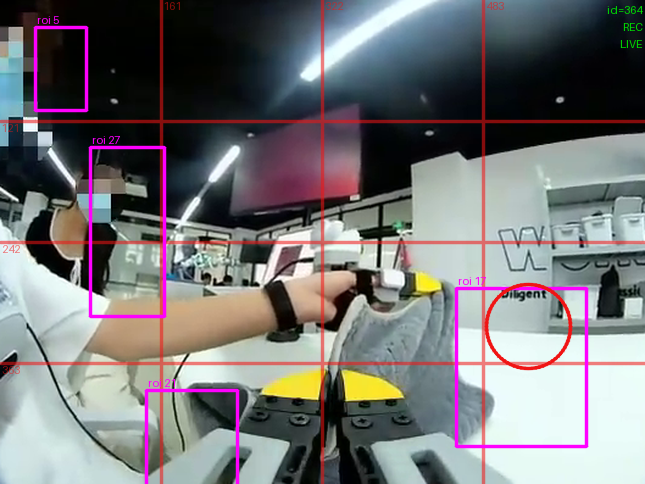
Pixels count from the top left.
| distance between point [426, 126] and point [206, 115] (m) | 2.58 |
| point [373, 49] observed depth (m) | 1.69 |
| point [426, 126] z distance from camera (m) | 2.49 |
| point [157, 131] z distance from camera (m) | 2.80 |
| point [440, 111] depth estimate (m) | 2.22 |
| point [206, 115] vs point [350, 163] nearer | point [350, 163] |
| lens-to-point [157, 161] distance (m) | 3.56 |
